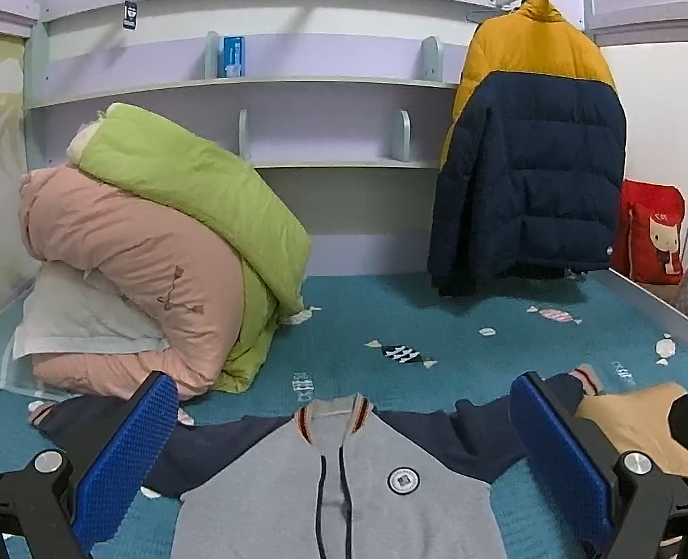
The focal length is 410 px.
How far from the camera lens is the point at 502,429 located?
2.135 ft

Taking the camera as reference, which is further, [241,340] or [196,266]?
[241,340]

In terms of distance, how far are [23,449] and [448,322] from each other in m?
1.044

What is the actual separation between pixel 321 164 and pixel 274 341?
492 mm

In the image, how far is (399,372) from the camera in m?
0.863

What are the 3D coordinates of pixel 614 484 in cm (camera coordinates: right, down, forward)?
(5.7, 4.4, 6.4)

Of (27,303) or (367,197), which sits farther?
(367,197)

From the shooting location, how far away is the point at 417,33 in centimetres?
105.9

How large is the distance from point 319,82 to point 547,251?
80.6 cm

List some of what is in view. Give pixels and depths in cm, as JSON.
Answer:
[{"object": "grey jacket", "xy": [338, 551], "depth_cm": 46.2}, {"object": "teal bed", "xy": [412, 317], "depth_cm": 109.1}]

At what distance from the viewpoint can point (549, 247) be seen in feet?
3.299

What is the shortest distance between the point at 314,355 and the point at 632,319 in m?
0.934

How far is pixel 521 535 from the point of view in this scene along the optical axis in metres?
0.461

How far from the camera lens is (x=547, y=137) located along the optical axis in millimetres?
893

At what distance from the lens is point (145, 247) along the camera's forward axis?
668 millimetres

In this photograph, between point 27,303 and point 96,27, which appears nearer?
point 27,303

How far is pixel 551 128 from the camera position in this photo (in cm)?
88.6

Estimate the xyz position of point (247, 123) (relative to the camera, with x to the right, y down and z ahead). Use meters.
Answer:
(-0.266, -0.430, 1.042)
